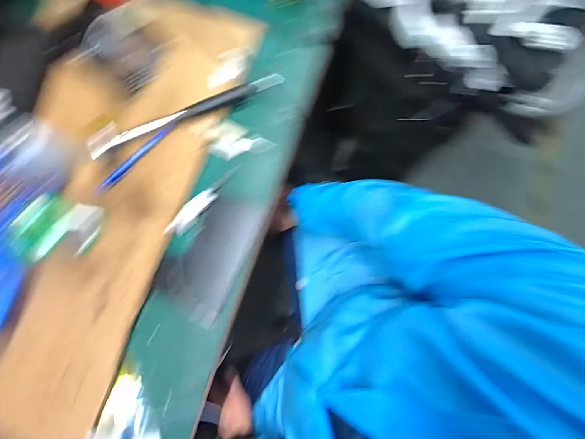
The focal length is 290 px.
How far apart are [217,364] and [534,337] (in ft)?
1.288

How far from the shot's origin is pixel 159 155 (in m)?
0.450

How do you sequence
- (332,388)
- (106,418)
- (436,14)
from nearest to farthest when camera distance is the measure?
(332,388)
(106,418)
(436,14)

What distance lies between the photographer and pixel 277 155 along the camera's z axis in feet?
1.552

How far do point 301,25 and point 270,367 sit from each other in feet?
2.142

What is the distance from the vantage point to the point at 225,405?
0.554m

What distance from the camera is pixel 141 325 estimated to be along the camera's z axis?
43.6 centimetres

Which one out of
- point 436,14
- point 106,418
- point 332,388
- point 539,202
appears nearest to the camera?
point 332,388

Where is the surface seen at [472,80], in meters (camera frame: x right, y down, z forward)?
(0.357, -0.277, 0.567)

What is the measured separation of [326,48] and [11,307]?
0.634m

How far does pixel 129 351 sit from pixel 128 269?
12.4 cm

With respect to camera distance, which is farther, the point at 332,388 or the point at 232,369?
the point at 232,369

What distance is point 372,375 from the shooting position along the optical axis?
28.0cm

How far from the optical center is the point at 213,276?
0.450m

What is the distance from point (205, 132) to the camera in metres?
0.451

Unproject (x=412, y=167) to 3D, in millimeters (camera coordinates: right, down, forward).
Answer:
(506, -220, 1202)

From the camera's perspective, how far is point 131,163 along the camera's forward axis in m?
0.447

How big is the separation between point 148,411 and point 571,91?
1.013 meters

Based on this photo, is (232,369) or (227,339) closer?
(227,339)

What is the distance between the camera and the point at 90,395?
425mm

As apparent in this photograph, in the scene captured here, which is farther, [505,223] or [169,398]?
[169,398]

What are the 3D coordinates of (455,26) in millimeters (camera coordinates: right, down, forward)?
(311, -368, 545)

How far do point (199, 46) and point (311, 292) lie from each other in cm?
48.4
